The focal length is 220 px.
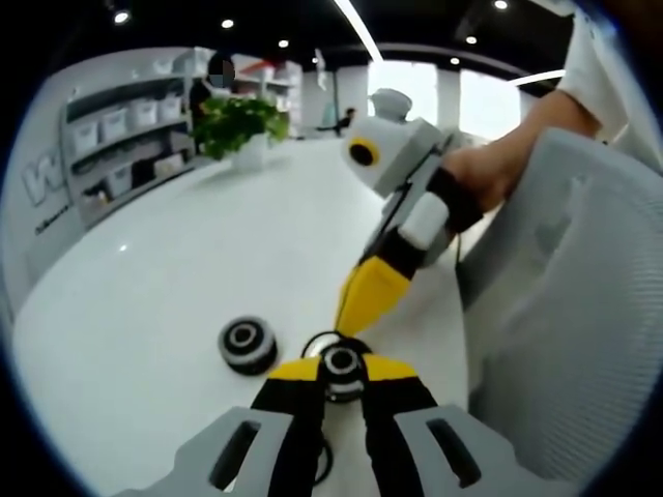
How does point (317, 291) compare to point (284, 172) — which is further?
point (284, 172)

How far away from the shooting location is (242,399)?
0.375 feet

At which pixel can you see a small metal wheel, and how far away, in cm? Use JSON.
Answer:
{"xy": [344, 366], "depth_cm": 11.9}

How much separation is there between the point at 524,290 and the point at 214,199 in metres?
0.587

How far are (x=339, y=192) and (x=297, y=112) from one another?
4.354m

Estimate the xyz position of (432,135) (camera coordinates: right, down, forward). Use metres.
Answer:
(0.073, -0.092, 0.140)

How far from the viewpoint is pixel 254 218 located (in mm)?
344

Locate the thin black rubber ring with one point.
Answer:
[313,340]

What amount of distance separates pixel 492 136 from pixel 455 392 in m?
5.387

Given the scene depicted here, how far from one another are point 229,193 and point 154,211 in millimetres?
257

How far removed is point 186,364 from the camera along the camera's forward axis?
0.427 ft

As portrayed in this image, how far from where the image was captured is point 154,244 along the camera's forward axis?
29.9 cm

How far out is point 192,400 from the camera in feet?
0.348

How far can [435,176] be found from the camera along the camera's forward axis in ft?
0.418

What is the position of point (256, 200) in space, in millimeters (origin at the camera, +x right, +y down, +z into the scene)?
(-167, -112, 423)

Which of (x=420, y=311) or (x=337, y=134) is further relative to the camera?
(x=337, y=134)

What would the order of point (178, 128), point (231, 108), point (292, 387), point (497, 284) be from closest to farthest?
point (292, 387)
point (497, 284)
point (231, 108)
point (178, 128)

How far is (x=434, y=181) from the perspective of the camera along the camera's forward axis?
5.00 inches

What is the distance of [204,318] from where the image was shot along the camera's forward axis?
6.78 inches
